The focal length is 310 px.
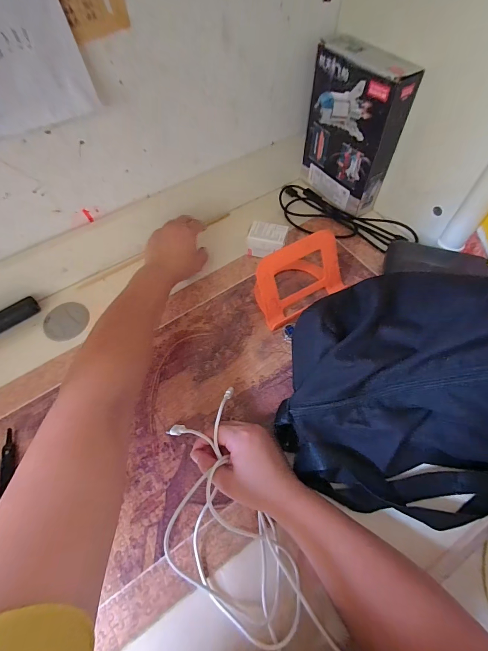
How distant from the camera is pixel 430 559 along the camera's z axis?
1.042 feet

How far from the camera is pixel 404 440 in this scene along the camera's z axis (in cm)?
34.3

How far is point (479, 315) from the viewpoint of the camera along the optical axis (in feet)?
1.084

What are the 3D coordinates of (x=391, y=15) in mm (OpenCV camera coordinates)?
(191, -402, 407)

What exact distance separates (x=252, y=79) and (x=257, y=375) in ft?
1.418

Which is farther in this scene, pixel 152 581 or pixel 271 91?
pixel 271 91

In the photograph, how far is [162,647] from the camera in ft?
1.331

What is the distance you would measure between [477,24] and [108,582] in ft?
2.317

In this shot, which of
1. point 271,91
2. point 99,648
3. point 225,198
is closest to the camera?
point 99,648

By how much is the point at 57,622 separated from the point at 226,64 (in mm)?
576

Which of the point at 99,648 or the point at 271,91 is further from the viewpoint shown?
the point at 271,91

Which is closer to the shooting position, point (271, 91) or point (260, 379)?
point (260, 379)

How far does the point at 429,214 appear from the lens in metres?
0.492

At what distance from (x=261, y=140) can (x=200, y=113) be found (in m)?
0.135

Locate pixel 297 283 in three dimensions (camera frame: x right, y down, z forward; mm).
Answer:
(86, -68, 504)

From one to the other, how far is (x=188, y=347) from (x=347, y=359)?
22.3cm

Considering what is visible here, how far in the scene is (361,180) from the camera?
0.507 meters

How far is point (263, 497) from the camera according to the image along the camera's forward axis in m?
0.317

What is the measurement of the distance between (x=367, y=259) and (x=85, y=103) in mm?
443

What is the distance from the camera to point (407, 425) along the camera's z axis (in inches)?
13.51

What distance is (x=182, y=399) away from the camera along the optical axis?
1.366ft

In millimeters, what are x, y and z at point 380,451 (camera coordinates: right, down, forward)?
(148, 137, 340)

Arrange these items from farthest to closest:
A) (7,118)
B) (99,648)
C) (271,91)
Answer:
1. (271,91)
2. (7,118)
3. (99,648)
